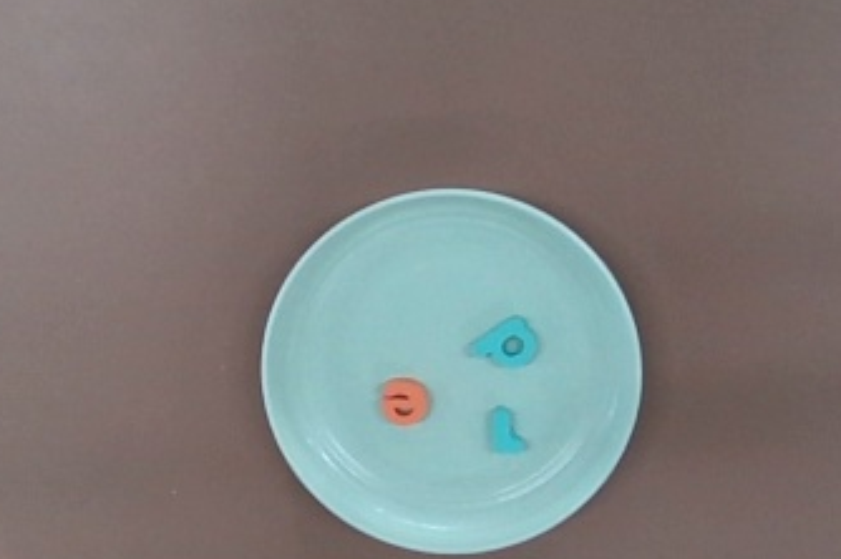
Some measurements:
width of the blue plate? Answer in m. -> Around 0.201 metres.
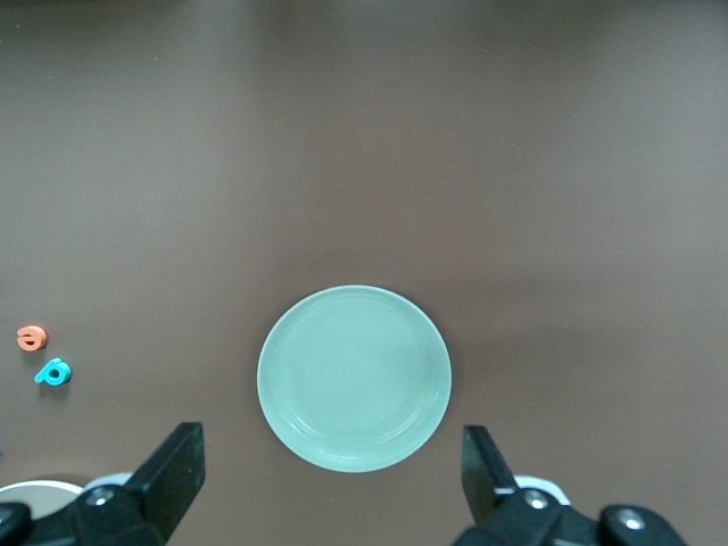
width of the green plate? Answer in m. -> Around 0.200 metres.
